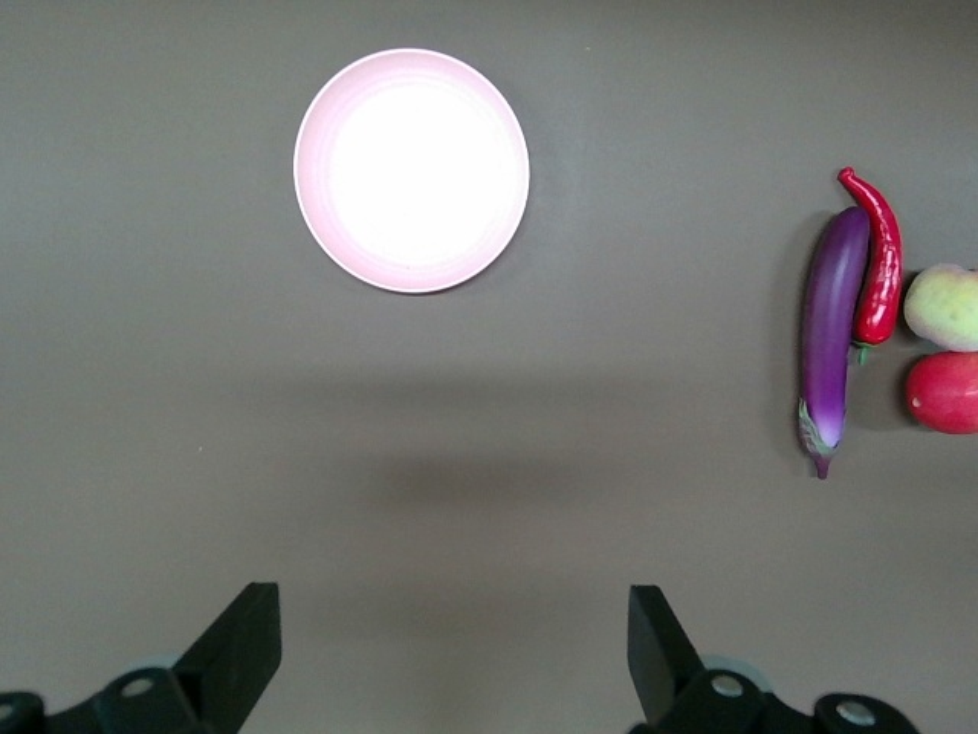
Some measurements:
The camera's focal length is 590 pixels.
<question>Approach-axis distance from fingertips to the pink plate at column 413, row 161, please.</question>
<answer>0.365 meters.</answer>
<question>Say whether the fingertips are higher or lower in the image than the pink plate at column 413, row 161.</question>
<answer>Lower.</answer>
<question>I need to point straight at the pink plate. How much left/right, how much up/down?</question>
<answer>0.060 meters left, 0.214 meters up.</answer>
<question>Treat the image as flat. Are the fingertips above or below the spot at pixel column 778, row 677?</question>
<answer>Above.</answer>
